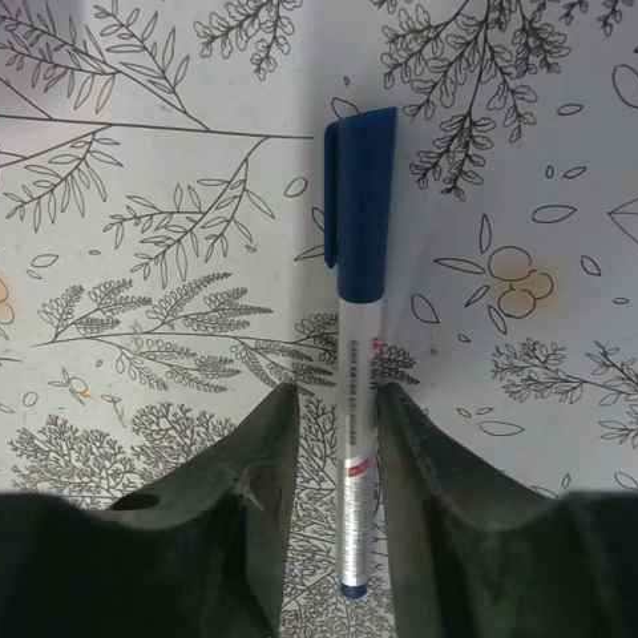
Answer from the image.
- Along the tool's pointing axis, how far past the tip is the blue cap at column 360, row 136? I need it in centimeters. Leave out the unit.
= 2.5
- Lateral offset, tool tip to the blue cap at column 360, row 136? I need it in centimeters.
= 0.5 to the right
